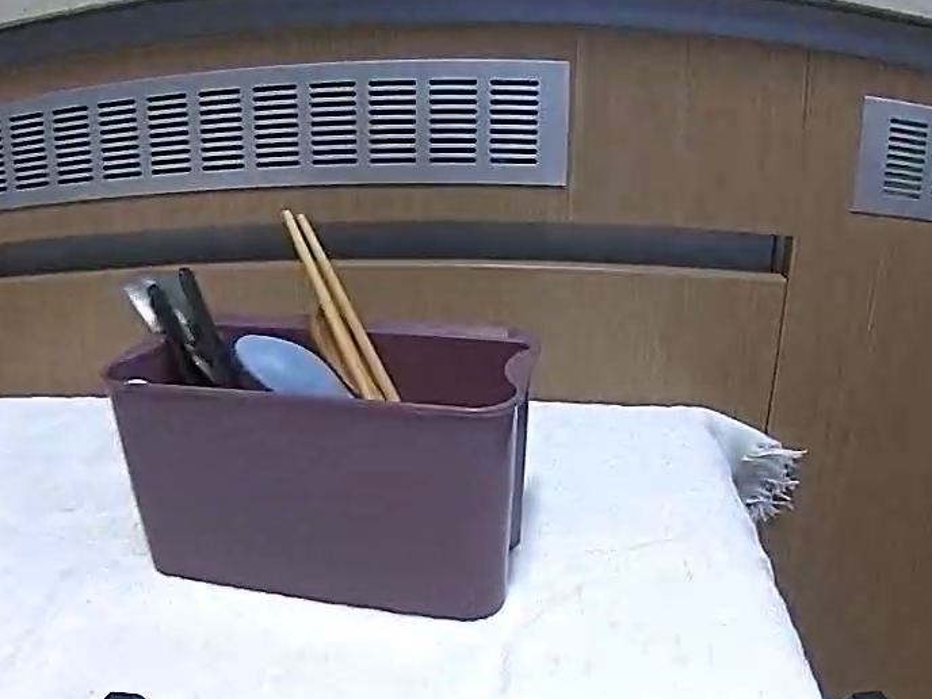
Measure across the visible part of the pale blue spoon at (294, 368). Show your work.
Actual size: about 4.7 cm
Edge pixels: (233, 356), (341, 378)
Size in pixels = sqrt((341 - 233)^2 + (378 - 356)^2) = 110 px
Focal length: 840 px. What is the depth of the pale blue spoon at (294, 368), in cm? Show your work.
Distance = focal length * actual size / size in pixels = 840 * 4.7 / 110 = 35.9 cm
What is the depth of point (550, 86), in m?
0.470
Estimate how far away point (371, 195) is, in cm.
50.5
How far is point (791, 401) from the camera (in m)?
0.563
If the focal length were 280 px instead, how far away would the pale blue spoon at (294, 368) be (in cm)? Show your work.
Distance = focal length * actual size / size in pixels = 280 * 4.7 / 110 = 12.0 cm
